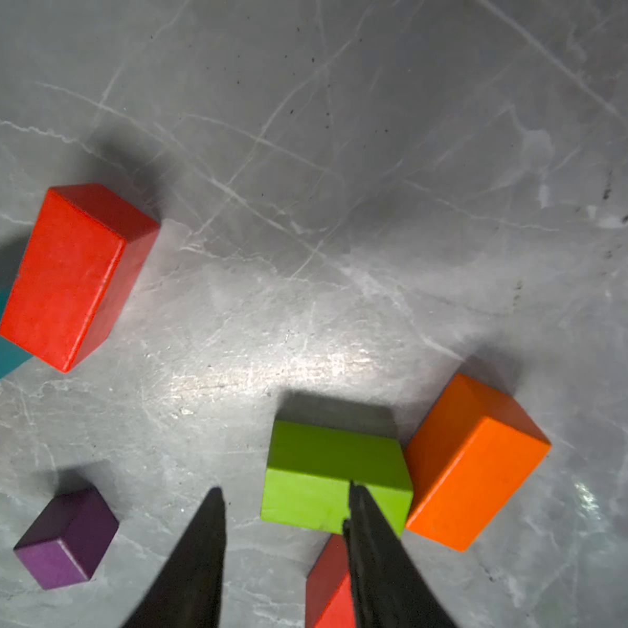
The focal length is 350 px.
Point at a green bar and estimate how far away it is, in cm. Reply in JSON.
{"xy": [330, 457], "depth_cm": 15.4}
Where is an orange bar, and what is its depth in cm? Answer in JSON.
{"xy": [471, 462], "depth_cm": 13.6}
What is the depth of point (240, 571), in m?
0.21
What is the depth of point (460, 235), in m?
0.14
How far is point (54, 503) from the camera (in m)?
0.20
